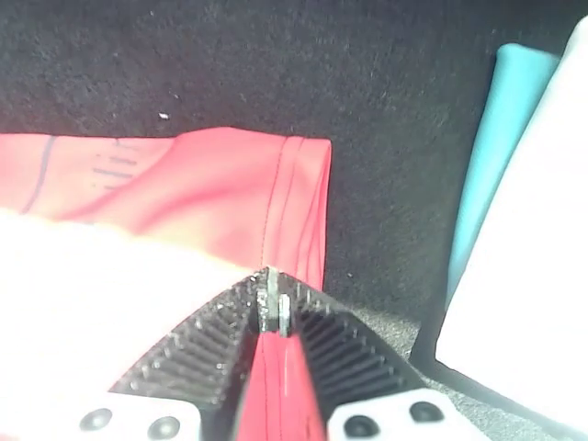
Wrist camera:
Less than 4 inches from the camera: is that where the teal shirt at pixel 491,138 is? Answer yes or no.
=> no
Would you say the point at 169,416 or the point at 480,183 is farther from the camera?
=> the point at 480,183
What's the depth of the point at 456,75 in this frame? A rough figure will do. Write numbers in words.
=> eight inches
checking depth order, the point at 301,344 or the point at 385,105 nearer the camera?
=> the point at 301,344
